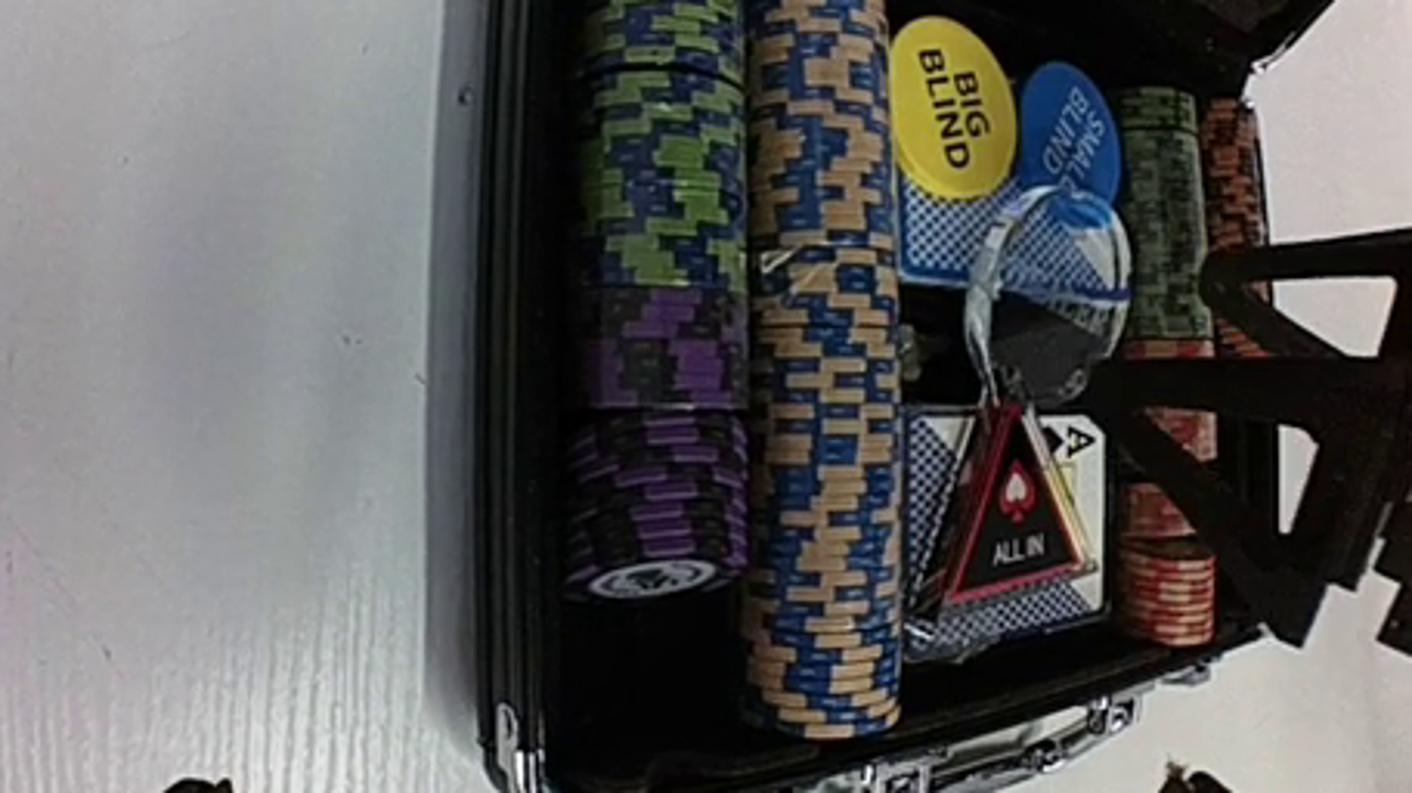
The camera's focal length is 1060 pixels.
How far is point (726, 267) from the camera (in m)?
0.212
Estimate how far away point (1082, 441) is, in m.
0.298
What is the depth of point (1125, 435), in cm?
24.2
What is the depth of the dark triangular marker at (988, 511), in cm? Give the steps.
True size ≈ 4.2 cm
Edge pixels: (969, 437), (1009, 590)
Apparent size = √((1009 - 969)² + (590 - 437)²) = 158 px
Depth = focal length · true size / apparent size = 1060 · 4.2 / 158 = 28.2 cm
